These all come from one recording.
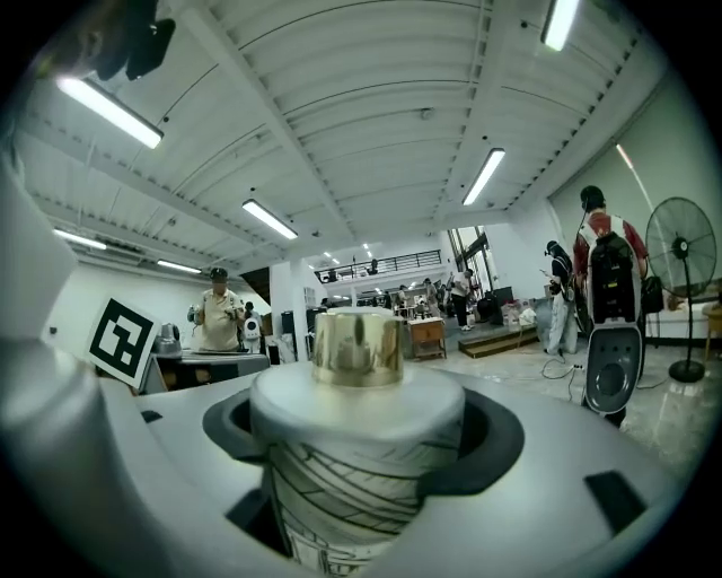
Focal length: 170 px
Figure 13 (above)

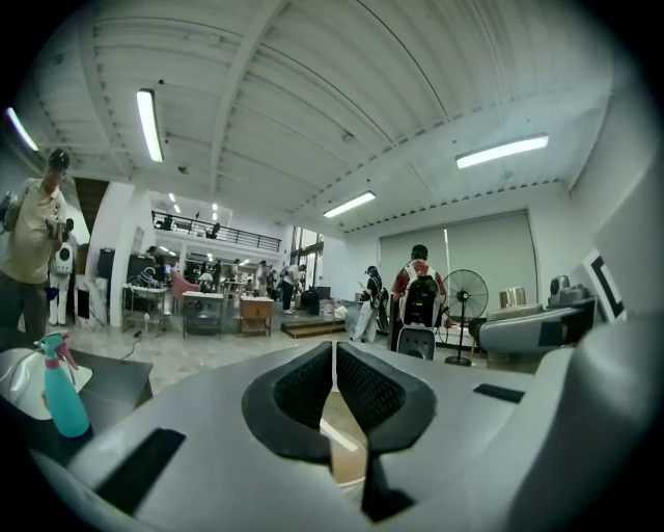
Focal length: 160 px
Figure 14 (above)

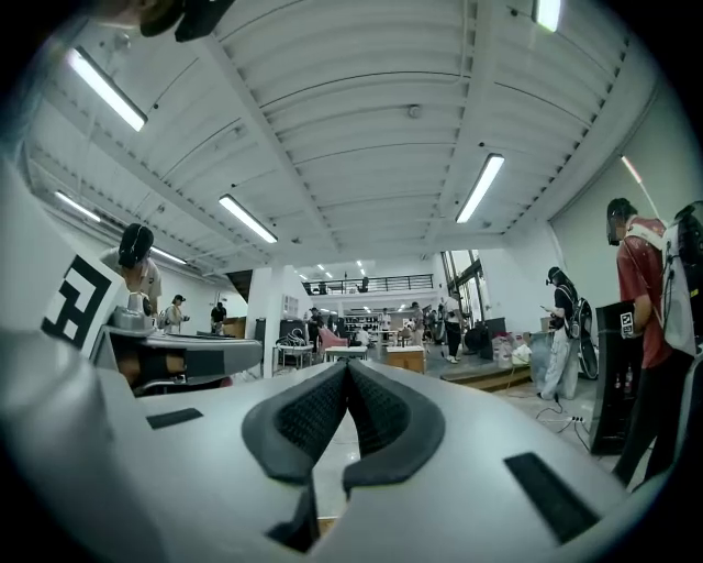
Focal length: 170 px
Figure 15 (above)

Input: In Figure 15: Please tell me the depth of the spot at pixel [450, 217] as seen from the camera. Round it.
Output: Maybe 2.4 metres.
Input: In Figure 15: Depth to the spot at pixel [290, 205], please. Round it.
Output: Depth: 2.3 metres.
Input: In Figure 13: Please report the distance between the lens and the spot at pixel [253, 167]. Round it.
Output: The camera is 1.6 metres from the spot at pixel [253, 167].
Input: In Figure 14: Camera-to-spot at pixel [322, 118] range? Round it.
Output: Roughly 1.3 metres.
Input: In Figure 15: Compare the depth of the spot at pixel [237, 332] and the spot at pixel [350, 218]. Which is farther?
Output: The spot at pixel [237, 332] is deeper.
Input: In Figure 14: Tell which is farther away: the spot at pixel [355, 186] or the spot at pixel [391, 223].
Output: The more distant is the spot at pixel [391, 223].
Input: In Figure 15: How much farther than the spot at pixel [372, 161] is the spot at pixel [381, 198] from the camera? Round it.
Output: Approximately 0.6 metres.
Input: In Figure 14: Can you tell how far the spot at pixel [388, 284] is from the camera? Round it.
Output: Around 3.9 metres.
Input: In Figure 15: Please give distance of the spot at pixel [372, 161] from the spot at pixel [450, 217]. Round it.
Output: About 1.7 metres apart.
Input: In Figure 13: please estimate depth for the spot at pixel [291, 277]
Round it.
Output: It's roughly 4.0 metres from the lens.
